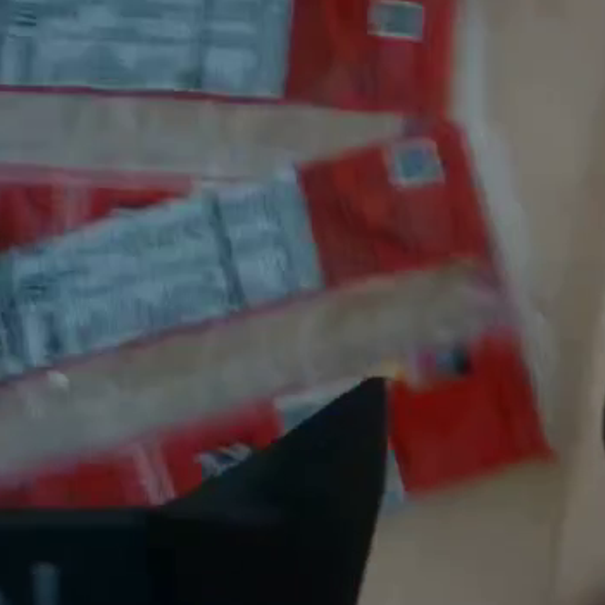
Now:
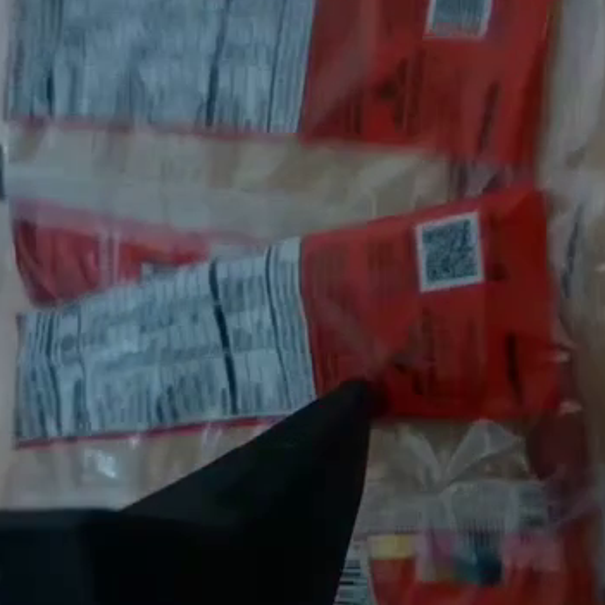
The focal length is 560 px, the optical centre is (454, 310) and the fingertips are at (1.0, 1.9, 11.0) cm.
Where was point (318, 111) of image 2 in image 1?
[298, 82]
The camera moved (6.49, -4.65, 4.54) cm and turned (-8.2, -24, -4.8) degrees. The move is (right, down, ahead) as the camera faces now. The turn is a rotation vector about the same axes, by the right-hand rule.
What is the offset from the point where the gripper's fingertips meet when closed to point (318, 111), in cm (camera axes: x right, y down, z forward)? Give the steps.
Same point in image 1: (298, 82)
Lens distortion: small
Without the rotation = (298, 82) rotated by (8.2, 24, 4.8) degrees = (559, -16)
Disparity in x = 559 - 318 = 241 px
Pixels from centre = 559 - 454 = 105 px
Depth = (focal length × move right - pixels from centre × move ahead) / disparity = (560 × 6.49 - 105 × 4.54) / 241 = (3634.4 - 476.7) / 241 = 3157.7 / 241 = 13.1 cm
Right of the camera = (x - centre x) × depth / focal length = (318 - 454) × 13.1 / 560 = -3.2 cm
Down from the camera = (y - centre y) × depth / focal length = (111 - 310) × 13.1 / 560 = -4.7 cm
Offset = (right, down, depth) - fingertips = (-3.2, -4.7, 13.1) - (1.0, 1.9, 11.0) = (-4.2, -6.6, 2.1) cm
Between the fingers? no
